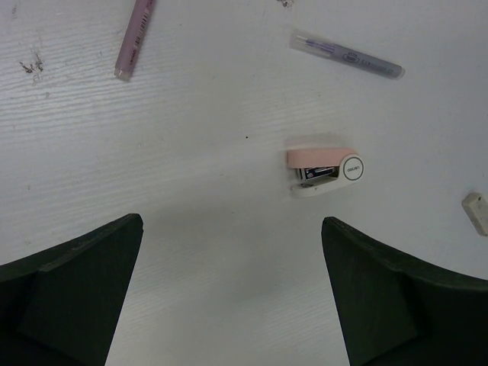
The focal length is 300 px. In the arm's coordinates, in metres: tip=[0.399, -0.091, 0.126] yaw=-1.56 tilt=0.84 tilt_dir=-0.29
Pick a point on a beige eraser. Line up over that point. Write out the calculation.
Beige eraser: pixel (475, 206)
Spot straight below the gripper: (195, 196)
Offset right in the picture ≈ 0.311 m
Offset up in the picture ≈ -0.018 m
Picture right, in the arm's axes = (cos(yaw), sin(yaw)) = (cos(-1.56), sin(-1.56)) = (0.011, -1.000)
Picture up, in the arm's axes = (-sin(yaw), cos(yaw)) = (1.000, 0.011)
Move = offset right · picture right + offset up · picture up = 0.311 · (0.011, -1.000) + (-0.018) · (1.000, 0.011) = (-0.015, -0.311) m
New position = tip + move = (0.399, -0.091) + (-0.015, -0.311) = (0.384, -0.402) m
Distance to move = √((-0.015)² + (-0.311)²) = 0.311 m
Lined up already (within 0.02 m)? 0.311 ≥ 0.02, so no
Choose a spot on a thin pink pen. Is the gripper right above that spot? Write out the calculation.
Thin pink pen: pixel (126, 55)
Spot straight below the gripper: (195, 196)
Offset right in the picture ≈ -0.052 m
Offset up in the picture ≈ 0.107 m
Picture right, in the arm's axes = (cos(yaw), sin(yaw)) = (cos(-1.56), sin(-1.56)) = (0.011, -1.000)
Picture up, in the arm's axes = (-sin(yaw), cos(yaw)) = (1.000, 0.011)
Move = offset right · picture right + offset up · picture up = -0.052 · (0.011, -1.000) + 0.107 · (1.000, 0.011) = (0.106, 0.053) m
New position = tip + move = (0.399, -0.091) + (0.106, 0.053) = (0.505, -0.038) m
Distance to move = √(0.106² + 0.053²) = 0.119 m
Lined up (within 0.02 m)? 0.119 ≥ 0.02, so no
